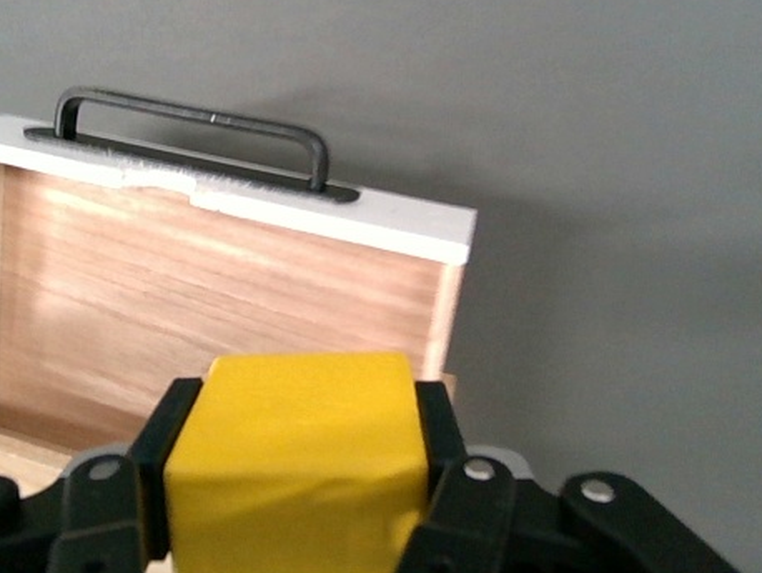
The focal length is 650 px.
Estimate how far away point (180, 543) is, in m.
0.118
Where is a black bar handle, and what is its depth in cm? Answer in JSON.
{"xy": [69, 107], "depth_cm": 37.0}
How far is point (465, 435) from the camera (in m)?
0.521
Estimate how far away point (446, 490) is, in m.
0.106
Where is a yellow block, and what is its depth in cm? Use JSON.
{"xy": [296, 467], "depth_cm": 11.7}
